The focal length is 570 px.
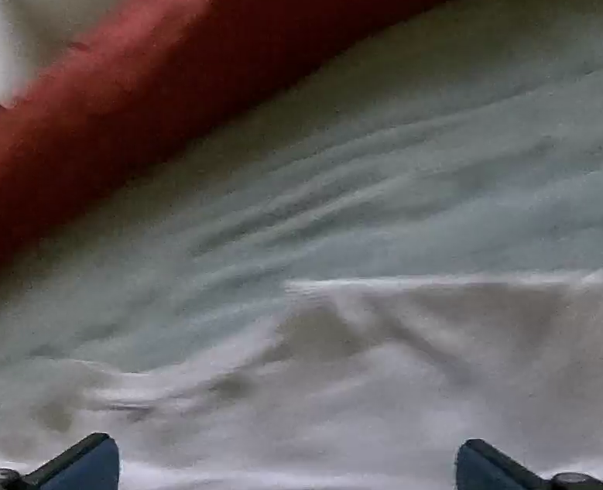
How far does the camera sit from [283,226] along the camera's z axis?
294 mm

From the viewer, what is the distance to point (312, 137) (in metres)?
0.347

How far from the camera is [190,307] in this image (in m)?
0.293

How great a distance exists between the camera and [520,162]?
229 millimetres

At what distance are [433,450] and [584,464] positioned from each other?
0.044 m

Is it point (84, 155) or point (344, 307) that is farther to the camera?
point (84, 155)

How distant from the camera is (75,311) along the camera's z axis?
15.18 inches

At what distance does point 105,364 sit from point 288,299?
12.7cm

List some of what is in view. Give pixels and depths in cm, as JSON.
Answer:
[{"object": "wrinkled white fabric", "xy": [465, 391], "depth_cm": 16.1}]

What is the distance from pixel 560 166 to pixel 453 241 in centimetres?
5.6

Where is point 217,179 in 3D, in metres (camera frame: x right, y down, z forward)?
(-0.057, -0.045, 0.390)

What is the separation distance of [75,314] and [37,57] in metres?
2.186

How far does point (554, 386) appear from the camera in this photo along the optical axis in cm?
14.5

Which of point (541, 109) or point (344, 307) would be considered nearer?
point (344, 307)

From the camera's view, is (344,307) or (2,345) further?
(2,345)

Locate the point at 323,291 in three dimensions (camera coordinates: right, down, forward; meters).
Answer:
(0.008, 0.017, 0.207)

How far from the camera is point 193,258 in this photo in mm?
329

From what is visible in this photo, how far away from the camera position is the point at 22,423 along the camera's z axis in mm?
304
